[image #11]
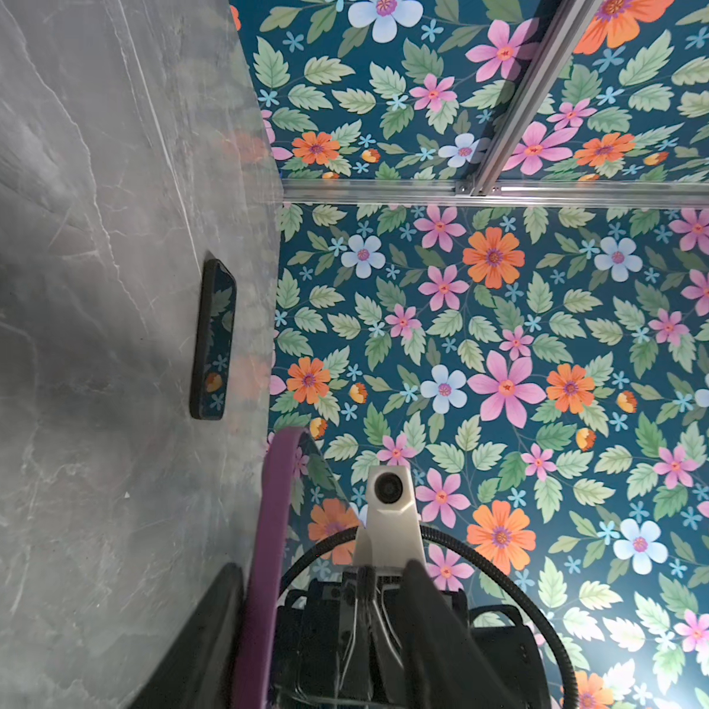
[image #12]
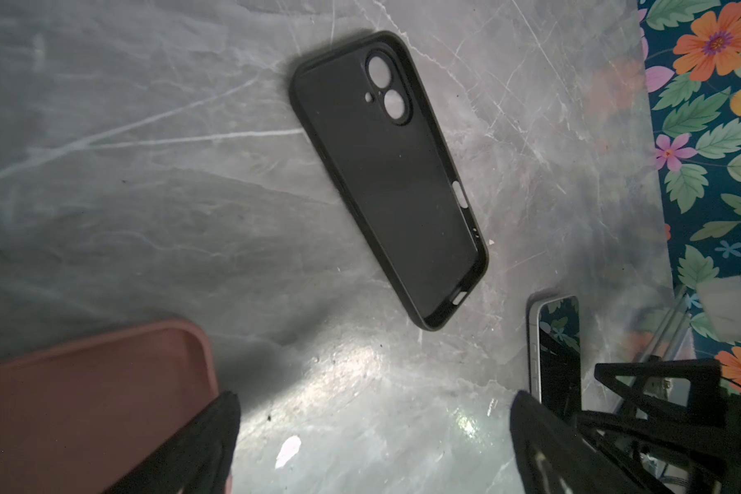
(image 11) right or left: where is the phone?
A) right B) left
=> B)
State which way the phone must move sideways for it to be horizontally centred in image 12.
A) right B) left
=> B)
